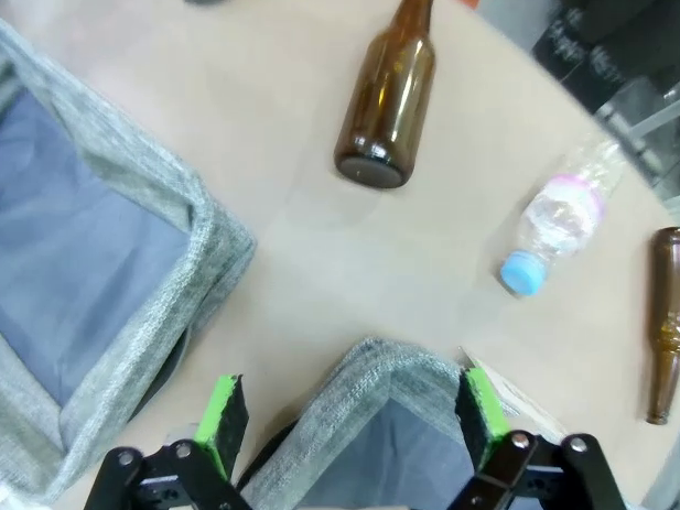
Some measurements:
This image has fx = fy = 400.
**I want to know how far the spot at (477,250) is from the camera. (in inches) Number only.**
11.7

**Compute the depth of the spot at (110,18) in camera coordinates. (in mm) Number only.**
285

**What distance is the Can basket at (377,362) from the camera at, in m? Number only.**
0.194

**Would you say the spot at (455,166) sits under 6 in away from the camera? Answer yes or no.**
No

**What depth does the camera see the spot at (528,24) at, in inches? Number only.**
51.0

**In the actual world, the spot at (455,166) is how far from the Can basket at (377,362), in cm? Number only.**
18.4

